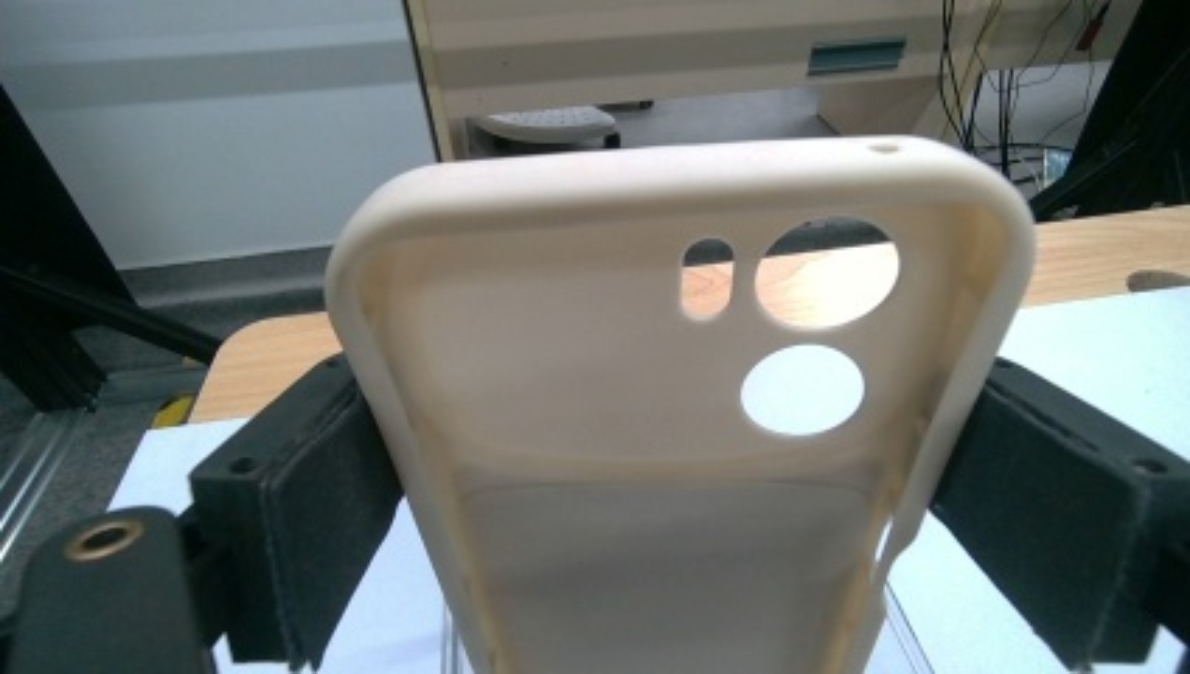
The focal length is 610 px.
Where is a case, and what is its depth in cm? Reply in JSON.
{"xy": [672, 464], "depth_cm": 8.7}
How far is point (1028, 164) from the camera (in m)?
1.611
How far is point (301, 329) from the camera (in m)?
0.350
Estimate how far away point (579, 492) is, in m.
0.089
